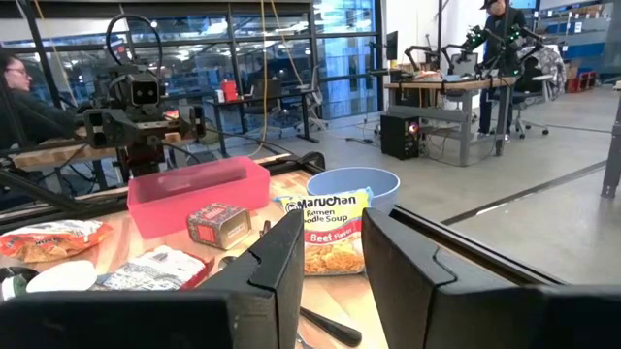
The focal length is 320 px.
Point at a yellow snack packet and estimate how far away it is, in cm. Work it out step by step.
Pixel: (333, 211)
Edge pixels: (325, 195), (333, 275)
Size in pixels = sqrt((333 - 325)^2 + (275 - 195)^2) = 80 px
True size: about 9.9 cm
Distance from the camera = focal length * true size / size in pixels = 320 * 9.9 / 80 = 39.6 cm
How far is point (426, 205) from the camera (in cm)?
248.5
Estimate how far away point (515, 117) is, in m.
4.034
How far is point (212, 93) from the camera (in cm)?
434.0
